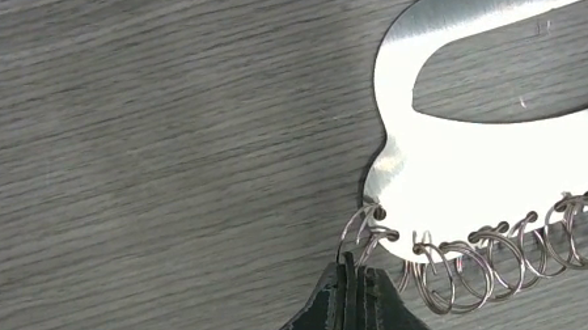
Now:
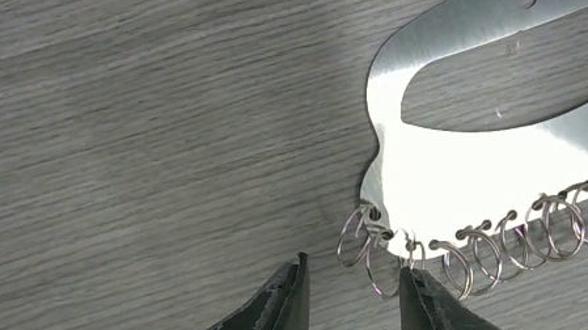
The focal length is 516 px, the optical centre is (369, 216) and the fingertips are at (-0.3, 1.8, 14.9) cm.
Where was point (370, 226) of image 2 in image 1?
[374, 226]
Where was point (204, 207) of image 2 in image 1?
[190, 202]
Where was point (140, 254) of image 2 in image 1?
[118, 252]
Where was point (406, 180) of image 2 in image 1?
[416, 175]
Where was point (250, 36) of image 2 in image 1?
[242, 7]
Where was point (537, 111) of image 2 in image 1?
[566, 102]
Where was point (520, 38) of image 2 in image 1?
[552, 17]
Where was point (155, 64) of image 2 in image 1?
[130, 39]
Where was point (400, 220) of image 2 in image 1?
[405, 220]
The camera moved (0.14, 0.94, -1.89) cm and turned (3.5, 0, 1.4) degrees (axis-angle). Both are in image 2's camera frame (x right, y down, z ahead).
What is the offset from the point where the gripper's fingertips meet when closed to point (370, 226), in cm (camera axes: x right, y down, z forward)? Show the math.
Match in image 1: (374, 226)
Lens distortion: small
Corrected for the turn = (374, 226) rotated by (-3.5, 0, -1.4) degrees = (375, 257)
Shift in y = 257 - 226 = 31 px
Pixels from centre = 257 - 216 = 41 px
Depth = (focal length * move down - pixels from centre * move ahead) / shift = (516 * 0.94 - 41 * (-1.89)) / 31 = (485.04 - (-77.49)) / 31 = 562.53 / 31 = 18.1 cm
Right of the camera = (x - centre x) * depth / focal length = (370 - 369) * 18.1 / 516 = 0.0 cm
Down from the camera = (y - centre y) * depth / focal length = (226 - 216) * 18.1 / 516 = 0.4 cm
Offset = (right, down, depth) - fingertips = (0.0, 0.4, 18.1) - (-0.3, 1.8, 14.9) = (0.3, -1.4, 3.2) cm
Between the fingers? no
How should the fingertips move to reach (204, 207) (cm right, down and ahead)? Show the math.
Match in image 1: (190, 202)
Lens distortion: small
Corrected for the turn = (190, 202) rotated by (-3.5, 0, -1.4) degrees = (190, 238)
Shift in y = 238 - 207 = 31 px
Pixels from centre = 238 - 216 = 22 px
Depth = (focal length * move down - pixels from centre * move ahead) / shift = (516 * 0.94 - 22 * (-1.89)) / 31 = (485.04 - (-41.58)) / 31 = 526.62 / 31 = 17.0 cm
Right of the camera = (x - centre x) * depth / focal length = (204 - 369) * 17.0 / 516 = -5.4 cm
Down from the camera = (y - centre y) * depth / focal length = (207 - 216) * 17.0 / 516 = -0.3 cm
Offset = (right, down, depth) - fingertips = (-5.4, -0.3, 17.0) - (-0.3, 1.8, 14.9) = (-5.1, -2.1, 2.1) cm
Between the fingers? no
